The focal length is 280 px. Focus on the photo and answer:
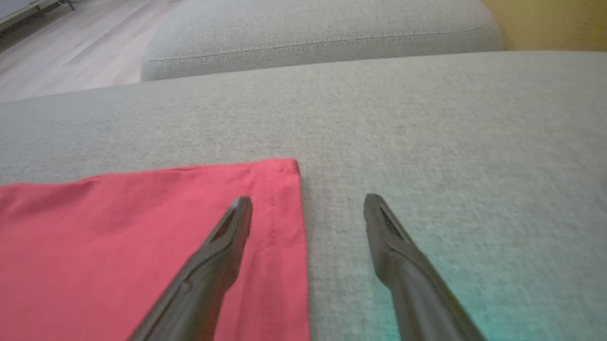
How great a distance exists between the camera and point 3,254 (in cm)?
11.3

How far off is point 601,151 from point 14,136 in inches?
14.33

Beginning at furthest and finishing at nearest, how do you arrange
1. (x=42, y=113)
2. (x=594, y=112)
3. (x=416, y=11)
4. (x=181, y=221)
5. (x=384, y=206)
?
(x=416, y=11), (x=42, y=113), (x=594, y=112), (x=181, y=221), (x=384, y=206)

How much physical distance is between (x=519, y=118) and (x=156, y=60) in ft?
1.46

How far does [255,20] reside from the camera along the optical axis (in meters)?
0.40

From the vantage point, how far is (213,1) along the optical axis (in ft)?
1.53

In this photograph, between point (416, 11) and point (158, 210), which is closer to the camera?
point (158, 210)

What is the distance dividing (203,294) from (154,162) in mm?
108

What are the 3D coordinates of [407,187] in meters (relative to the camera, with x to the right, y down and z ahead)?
(0.047, 0.008, 0.125)

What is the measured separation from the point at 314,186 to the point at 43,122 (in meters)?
0.22

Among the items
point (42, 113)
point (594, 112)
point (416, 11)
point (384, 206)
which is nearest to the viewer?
point (384, 206)

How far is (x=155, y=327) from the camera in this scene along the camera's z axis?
57 mm

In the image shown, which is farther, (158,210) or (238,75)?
(238,75)

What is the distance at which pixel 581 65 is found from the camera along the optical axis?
0.20 m

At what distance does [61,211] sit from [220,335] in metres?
0.10

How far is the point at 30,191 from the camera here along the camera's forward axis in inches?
5.15

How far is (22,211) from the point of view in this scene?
0.416ft

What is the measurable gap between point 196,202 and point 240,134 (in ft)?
0.18

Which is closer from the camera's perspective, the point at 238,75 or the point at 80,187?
the point at 80,187

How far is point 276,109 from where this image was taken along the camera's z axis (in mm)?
185

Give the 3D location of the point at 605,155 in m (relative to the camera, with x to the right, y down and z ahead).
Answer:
(0.147, -0.008, 0.130)

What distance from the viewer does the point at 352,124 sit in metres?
0.16

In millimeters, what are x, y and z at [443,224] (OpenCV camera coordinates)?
(56, 22, 110)
